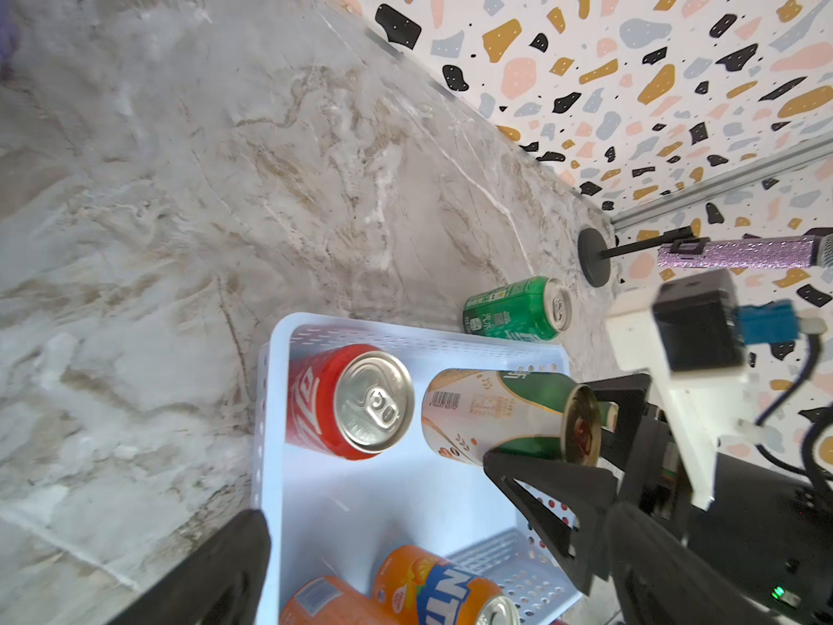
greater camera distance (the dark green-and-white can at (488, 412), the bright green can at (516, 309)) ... the bright green can
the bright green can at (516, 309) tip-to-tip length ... 0.119 metres
